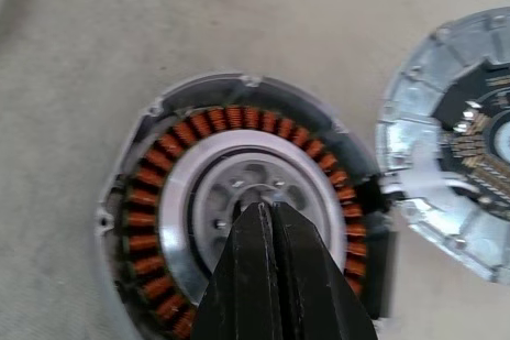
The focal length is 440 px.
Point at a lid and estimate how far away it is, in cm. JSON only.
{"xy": [499, 188], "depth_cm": 13.7}
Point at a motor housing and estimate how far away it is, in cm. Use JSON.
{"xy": [217, 186], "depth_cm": 12.1}
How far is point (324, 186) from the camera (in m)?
0.14
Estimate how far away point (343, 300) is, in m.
0.07
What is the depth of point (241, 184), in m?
0.12
